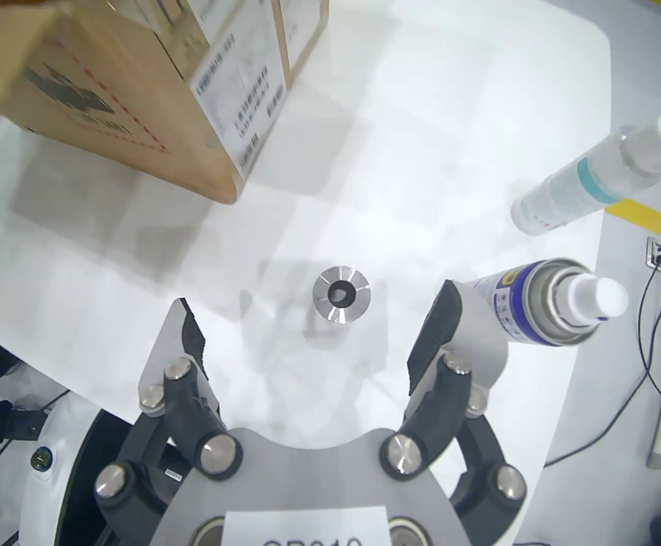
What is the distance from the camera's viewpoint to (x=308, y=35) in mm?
231

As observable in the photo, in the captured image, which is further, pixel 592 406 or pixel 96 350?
pixel 592 406

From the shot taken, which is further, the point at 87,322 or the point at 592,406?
the point at 592,406

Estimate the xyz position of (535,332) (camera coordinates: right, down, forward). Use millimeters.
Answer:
(103, 29, 117)

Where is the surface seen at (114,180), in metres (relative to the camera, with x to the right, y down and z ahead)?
(-0.210, -0.093, 0.245)

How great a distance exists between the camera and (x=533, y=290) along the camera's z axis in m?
0.118

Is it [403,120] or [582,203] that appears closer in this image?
[582,203]

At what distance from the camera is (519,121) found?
0.785 feet

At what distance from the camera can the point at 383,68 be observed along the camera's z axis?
0.838ft

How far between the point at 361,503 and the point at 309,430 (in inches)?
6.52

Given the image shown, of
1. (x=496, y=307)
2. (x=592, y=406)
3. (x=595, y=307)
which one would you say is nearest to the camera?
(x=595, y=307)

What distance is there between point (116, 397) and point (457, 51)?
48.6 cm

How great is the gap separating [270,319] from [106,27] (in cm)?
19.7

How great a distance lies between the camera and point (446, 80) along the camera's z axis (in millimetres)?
250

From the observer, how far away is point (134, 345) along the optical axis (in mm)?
220

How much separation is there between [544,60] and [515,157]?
0.476 feet

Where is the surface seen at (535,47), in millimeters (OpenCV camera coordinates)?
(247, -261, 254)

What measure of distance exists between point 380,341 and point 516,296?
4.41 inches

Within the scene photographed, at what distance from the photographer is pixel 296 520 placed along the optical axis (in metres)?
0.057

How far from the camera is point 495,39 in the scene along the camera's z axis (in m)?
0.257

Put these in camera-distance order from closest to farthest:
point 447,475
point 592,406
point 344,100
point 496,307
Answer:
point 496,307
point 447,475
point 344,100
point 592,406

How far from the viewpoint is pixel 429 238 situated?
8.83 inches

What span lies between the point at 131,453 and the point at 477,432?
96 mm
